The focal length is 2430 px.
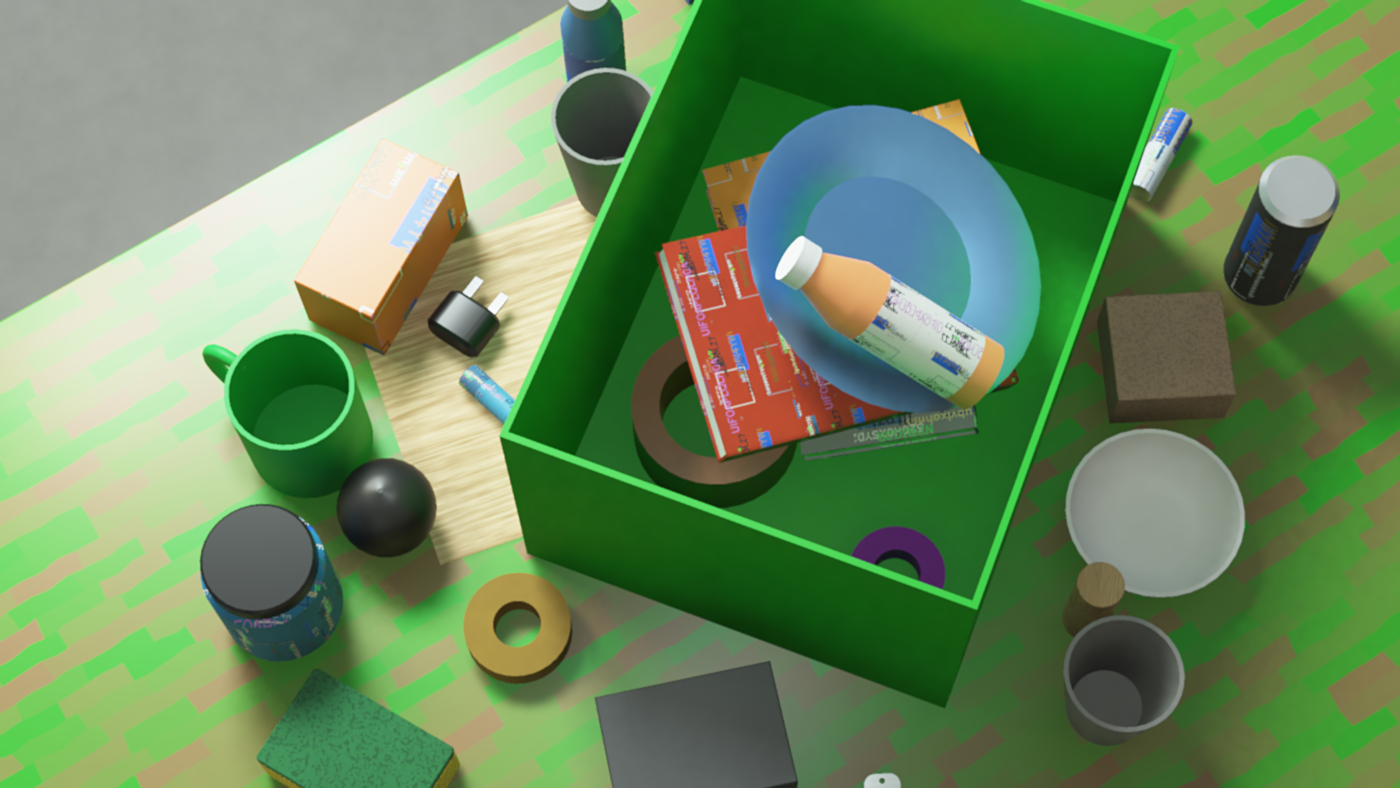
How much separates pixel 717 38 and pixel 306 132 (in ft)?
3.74

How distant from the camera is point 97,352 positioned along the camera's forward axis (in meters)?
1.71

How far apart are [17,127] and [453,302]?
119.2 centimetres

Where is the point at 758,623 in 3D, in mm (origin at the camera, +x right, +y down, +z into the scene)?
(38, 150, 1591)

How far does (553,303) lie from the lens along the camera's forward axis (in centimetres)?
171.9

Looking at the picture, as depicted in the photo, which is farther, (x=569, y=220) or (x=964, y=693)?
(x=569, y=220)

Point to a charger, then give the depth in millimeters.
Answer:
[466, 320], 1687 millimeters

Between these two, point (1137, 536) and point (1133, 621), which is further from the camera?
point (1137, 536)

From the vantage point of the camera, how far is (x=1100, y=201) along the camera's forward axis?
68.60 inches

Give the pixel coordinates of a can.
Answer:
(1281, 230)

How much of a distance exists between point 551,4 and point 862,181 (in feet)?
4.12

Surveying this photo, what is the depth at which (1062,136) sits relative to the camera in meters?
1.69

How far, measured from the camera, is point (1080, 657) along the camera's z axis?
157.0cm

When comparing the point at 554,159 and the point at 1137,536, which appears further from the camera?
the point at 554,159

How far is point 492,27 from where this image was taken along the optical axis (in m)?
2.75

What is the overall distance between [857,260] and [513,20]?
4.410 feet

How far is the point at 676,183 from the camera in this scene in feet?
5.54

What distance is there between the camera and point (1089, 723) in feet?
5.03

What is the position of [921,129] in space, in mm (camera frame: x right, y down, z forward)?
(145, -173, 1587)
